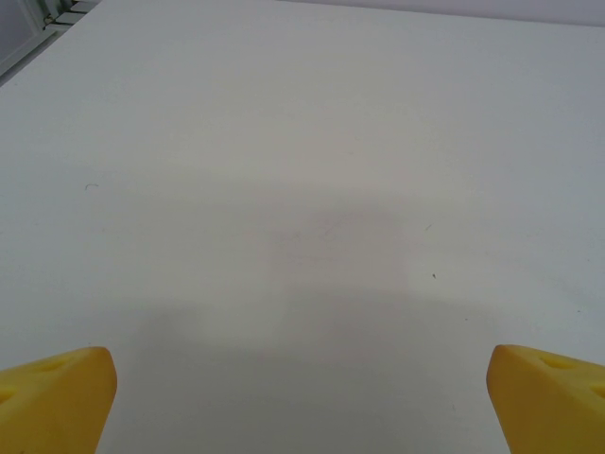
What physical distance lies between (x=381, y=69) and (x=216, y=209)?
198mm

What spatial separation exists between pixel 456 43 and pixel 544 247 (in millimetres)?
235

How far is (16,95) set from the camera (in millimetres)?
271

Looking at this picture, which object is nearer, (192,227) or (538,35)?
(192,227)

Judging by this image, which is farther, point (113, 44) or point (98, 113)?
point (113, 44)

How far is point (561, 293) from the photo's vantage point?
0.18 m

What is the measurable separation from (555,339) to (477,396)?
0.159ft

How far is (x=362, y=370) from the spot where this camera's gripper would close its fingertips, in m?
0.07

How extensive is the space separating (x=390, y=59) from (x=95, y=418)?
32.9 centimetres

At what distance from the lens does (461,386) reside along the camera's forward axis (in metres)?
0.15

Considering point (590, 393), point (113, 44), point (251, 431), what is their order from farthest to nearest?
1. point (113, 44)
2. point (251, 431)
3. point (590, 393)

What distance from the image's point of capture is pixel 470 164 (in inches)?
9.25

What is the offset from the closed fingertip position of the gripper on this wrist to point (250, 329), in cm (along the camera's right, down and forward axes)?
(-2.3, 1.0, 6.8)

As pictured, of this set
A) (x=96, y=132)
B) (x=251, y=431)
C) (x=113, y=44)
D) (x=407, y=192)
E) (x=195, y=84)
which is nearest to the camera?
(x=251, y=431)

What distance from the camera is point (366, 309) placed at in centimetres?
16.8

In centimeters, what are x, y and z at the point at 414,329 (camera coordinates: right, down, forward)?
(5.1, 4.5, 16.2)

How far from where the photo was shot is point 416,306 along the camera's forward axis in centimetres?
17.0

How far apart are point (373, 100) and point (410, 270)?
0.15 meters

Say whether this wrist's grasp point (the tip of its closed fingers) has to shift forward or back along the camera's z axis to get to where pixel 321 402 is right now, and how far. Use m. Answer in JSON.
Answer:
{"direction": "forward", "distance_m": 0.049}

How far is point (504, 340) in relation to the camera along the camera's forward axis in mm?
160

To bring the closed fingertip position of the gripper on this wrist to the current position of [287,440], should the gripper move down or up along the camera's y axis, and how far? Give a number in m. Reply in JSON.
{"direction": "down", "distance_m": 0.043}

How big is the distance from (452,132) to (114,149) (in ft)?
0.74

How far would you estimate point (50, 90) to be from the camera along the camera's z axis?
0.28 m

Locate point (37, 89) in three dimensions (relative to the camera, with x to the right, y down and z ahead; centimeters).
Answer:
(-19.8, -10.4, 27.8)

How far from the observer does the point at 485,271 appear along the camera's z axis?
183 mm

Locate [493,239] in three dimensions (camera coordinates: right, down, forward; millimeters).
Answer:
(104, 7, 196)

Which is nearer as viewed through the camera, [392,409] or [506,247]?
[392,409]
